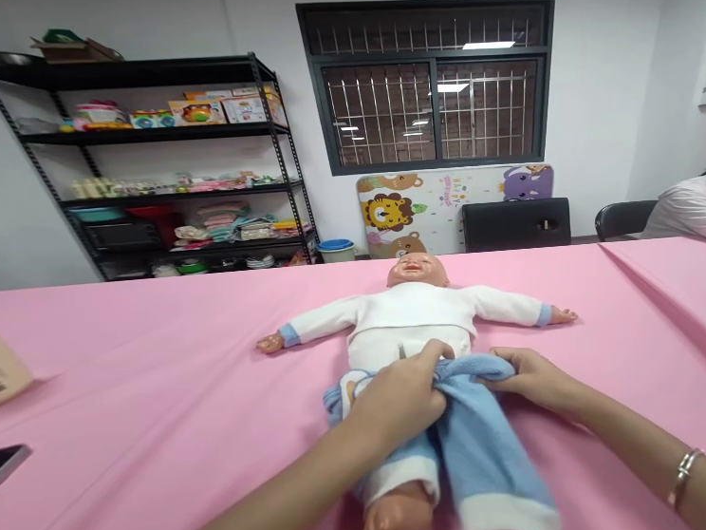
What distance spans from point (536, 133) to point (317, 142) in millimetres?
1679

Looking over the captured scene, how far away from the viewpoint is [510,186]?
215.9cm

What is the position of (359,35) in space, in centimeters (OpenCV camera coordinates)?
(3.5, -207.8, 187.8)

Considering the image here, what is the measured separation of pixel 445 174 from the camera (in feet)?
6.887

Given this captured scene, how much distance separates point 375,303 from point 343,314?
0.057 metres

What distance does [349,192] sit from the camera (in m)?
2.242

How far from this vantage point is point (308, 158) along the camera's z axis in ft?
7.111

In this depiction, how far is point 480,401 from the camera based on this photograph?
270 mm

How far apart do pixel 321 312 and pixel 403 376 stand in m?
0.252

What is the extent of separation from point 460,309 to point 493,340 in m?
0.080

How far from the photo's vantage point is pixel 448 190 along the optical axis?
218.6 cm

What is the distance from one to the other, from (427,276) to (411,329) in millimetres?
151

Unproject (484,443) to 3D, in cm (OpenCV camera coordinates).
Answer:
(10.5, 18.5, 24.5)

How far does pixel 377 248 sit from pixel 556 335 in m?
2.025

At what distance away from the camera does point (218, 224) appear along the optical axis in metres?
2.537

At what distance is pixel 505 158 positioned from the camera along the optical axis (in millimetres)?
2224

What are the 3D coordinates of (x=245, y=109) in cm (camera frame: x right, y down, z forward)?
(-62.5, -123.3, 183.2)

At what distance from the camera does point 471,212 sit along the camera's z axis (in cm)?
222.5
